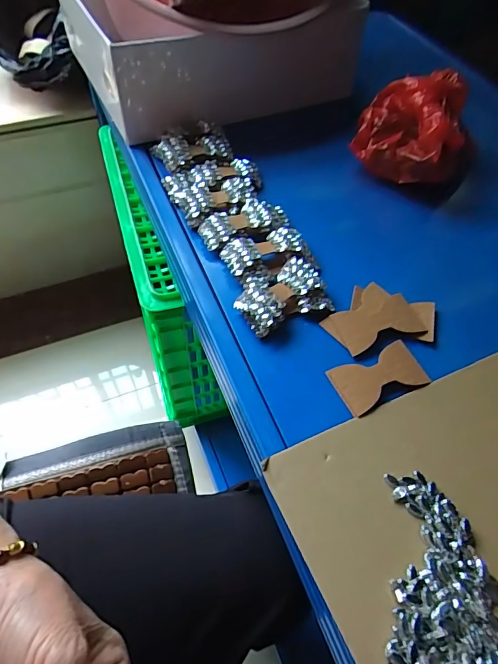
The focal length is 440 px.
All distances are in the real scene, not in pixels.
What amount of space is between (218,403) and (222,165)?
513 millimetres

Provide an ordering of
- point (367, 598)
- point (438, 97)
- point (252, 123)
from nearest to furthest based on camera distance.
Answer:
point (367, 598) < point (438, 97) < point (252, 123)

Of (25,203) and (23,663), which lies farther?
(25,203)

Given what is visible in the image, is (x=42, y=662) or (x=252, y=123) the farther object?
(x=252, y=123)

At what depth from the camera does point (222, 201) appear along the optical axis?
50.9cm

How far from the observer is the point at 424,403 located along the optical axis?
0.381 m

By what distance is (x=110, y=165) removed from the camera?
786 millimetres

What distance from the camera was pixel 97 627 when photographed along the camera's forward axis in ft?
0.756

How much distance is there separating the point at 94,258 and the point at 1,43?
0.537 metres

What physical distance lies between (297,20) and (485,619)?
0.643 metres

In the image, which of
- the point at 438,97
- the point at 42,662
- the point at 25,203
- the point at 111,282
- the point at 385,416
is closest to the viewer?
the point at 42,662

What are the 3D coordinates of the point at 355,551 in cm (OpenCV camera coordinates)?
(7.6, 15.6, 31.6)

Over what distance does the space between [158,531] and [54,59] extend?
35.14 inches

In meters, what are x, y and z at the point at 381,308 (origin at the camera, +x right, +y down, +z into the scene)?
(0.130, -0.023, 0.434)

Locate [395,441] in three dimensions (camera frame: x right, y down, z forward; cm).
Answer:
(11.9, 8.9, 36.0)

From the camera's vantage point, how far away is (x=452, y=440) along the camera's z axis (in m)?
0.367

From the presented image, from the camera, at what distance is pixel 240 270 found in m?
0.453

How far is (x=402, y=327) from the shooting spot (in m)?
0.424

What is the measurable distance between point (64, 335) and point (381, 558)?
3.536 feet

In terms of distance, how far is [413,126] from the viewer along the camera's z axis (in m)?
0.543

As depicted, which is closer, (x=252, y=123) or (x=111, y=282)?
(x=252, y=123)

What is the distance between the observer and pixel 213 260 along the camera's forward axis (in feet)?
1.552

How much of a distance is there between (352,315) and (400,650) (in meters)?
0.263
